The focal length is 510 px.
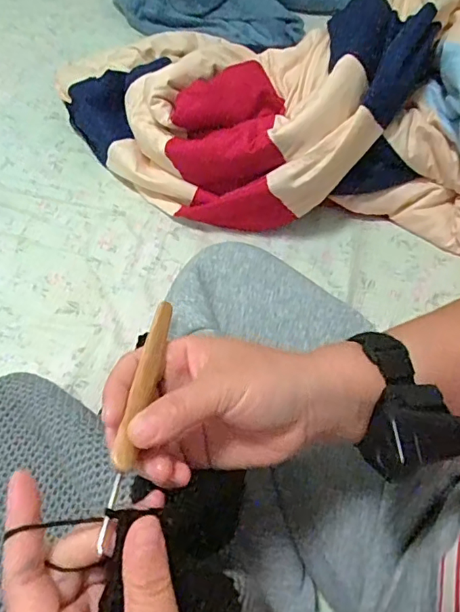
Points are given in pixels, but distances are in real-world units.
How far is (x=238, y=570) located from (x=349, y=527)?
0.099 metres

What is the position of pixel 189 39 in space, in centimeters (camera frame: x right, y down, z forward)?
(-6.5, -43.1, 77.6)

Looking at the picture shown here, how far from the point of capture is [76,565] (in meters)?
0.243

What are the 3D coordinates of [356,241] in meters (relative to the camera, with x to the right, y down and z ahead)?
(0.169, -0.088, 0.675)

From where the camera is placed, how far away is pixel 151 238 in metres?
0.663

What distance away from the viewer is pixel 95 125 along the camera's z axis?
71.4 centimetres

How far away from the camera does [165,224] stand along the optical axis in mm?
675

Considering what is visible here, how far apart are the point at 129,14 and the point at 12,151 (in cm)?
38.2

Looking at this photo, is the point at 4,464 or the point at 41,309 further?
the point at 41,309

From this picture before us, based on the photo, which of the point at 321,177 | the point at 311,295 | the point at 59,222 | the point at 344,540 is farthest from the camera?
the point at 59,222

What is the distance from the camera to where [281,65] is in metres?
0.619

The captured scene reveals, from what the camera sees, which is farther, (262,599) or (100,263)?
(100,263)

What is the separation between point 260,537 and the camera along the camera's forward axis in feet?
1.506

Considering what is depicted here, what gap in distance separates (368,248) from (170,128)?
0.301 m

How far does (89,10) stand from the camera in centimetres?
90.2

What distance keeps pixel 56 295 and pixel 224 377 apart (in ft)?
1.323

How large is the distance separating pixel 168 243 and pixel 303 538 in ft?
1.241

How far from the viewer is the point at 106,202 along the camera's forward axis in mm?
688

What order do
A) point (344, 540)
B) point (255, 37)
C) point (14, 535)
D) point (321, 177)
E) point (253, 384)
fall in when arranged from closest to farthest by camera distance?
point (14, 535) < point (253, 384) < point (344, 540) < point (321, 177) < point (255, 37)

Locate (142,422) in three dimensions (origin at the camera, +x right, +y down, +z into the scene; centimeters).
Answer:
(-4.3, 5.6, 25.7)

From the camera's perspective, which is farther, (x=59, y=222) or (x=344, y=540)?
(x=59, y=222)

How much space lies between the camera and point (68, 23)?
35.01 inches

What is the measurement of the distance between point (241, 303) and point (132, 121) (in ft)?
1.126
